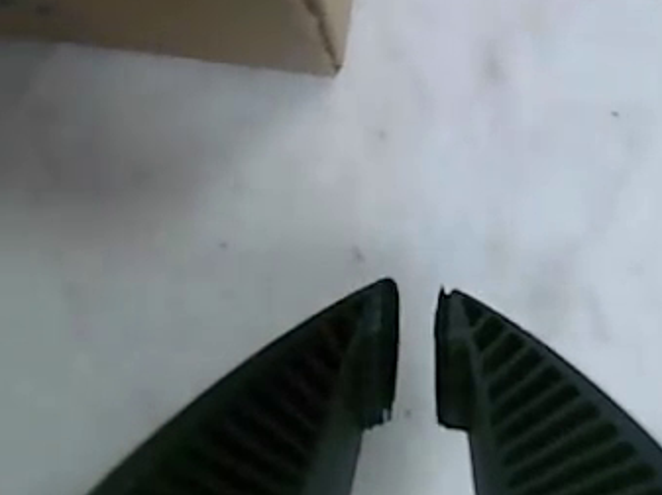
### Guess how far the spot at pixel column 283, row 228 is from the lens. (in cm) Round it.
16 centimetres.

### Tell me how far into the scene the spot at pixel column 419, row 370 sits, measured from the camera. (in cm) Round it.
16 centimetres.

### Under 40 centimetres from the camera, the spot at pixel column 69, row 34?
Yes.

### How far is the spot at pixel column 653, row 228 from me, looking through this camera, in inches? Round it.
6 inches.

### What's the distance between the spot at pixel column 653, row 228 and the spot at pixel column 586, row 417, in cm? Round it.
7 centimetres.

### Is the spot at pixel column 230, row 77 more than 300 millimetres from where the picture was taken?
No.

